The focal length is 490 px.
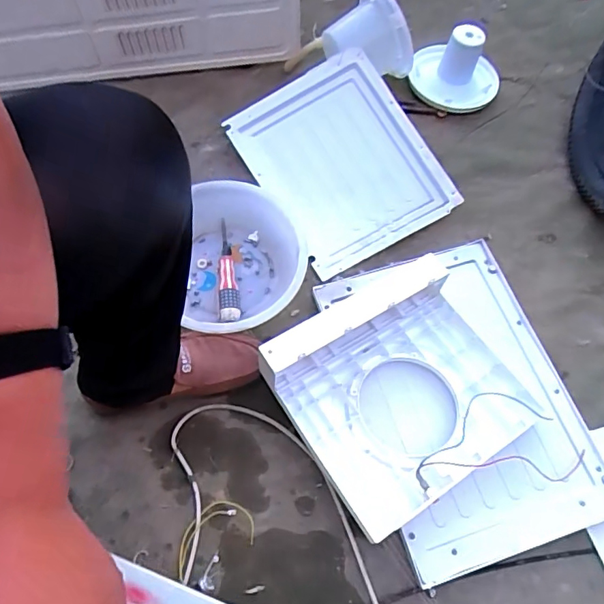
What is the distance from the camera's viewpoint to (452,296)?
78.3cm

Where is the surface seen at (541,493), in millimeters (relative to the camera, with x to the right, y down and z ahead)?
(317, 254, 648)

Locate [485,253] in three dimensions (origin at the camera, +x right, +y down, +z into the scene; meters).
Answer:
(0.296, -0.078, 0.793)

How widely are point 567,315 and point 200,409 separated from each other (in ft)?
1.934

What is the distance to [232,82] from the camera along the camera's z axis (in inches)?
40.51

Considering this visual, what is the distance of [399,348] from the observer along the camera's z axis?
74.0cm

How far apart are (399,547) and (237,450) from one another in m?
0.251

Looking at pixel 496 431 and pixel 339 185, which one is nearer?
pixel 496 431

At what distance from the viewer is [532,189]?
867 millimetres

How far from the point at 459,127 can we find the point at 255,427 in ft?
2.198

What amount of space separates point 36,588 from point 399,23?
91.4cm

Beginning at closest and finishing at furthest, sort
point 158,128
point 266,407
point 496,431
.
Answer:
point 158,128 → point 496,431 → point 266,407

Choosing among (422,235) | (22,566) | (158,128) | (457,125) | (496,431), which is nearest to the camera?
(22,566)

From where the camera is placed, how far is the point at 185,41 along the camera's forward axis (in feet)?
3.253

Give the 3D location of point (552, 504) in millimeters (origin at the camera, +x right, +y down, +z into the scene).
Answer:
(328, 265, 642)

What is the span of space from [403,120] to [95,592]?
838mm

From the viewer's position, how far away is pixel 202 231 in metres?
0.838

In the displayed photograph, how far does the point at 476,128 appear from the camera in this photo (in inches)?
36.47

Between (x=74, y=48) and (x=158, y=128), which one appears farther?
(x=74, y=48)

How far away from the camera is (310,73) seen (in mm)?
899

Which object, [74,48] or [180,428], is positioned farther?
[74,48]

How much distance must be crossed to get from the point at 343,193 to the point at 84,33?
605 millimetres

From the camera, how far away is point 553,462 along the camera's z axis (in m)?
0.648
